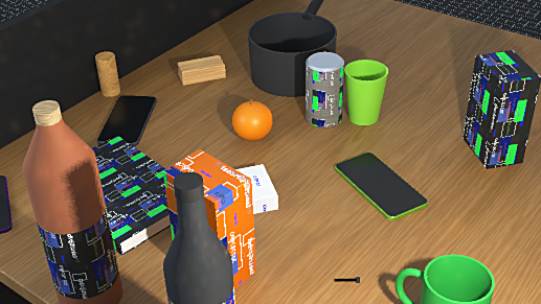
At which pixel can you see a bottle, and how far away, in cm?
(201, 296), 80.4 cm

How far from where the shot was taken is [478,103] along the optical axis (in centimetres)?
124.3

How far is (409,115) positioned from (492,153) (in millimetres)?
197

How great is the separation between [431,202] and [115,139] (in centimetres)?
54.1

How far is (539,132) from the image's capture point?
1.334 meters

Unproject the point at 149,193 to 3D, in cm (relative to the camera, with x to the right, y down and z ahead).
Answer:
(-19.0, 6.6, 118.2)

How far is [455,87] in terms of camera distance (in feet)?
4.789

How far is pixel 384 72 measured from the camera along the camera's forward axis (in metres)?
1.337

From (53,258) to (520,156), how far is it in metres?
0.757

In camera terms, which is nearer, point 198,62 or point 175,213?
point 175,213

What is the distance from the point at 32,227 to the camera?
1161 millimetres

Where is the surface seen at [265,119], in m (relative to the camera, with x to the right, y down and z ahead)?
(-0.009, -0.055, 1.300)

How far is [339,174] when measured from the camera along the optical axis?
49.18 inches

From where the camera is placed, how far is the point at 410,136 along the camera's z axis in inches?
52.47

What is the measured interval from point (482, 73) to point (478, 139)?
0.115 m

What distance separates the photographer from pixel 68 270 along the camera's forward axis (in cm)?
95.2
